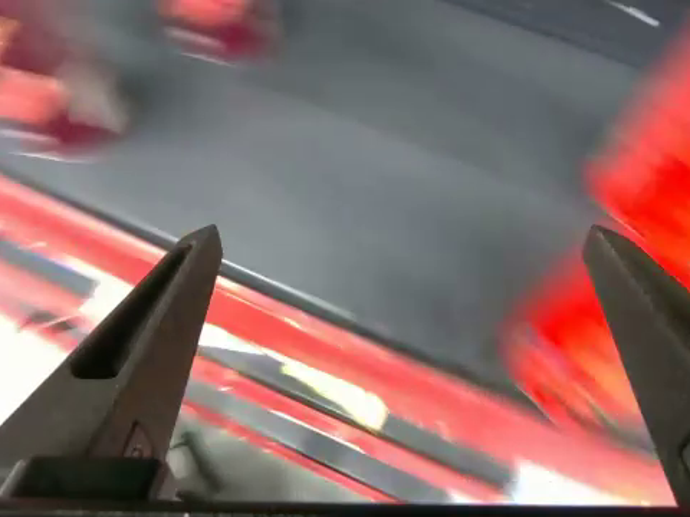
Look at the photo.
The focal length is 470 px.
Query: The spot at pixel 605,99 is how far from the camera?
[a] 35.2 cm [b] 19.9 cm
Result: [a]
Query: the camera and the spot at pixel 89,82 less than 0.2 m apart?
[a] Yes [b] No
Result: [b]
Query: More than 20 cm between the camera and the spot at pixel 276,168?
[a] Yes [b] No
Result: [a]
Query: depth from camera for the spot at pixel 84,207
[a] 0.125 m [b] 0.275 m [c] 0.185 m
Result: [b]
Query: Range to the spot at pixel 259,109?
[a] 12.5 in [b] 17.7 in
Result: [a]
